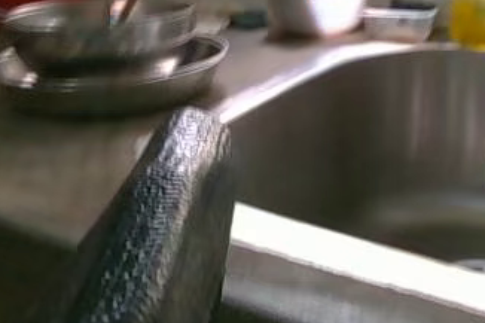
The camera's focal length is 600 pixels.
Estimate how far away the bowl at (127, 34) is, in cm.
43.5
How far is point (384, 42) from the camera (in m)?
0.68
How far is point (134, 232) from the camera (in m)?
0.07
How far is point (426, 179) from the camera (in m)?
0.67
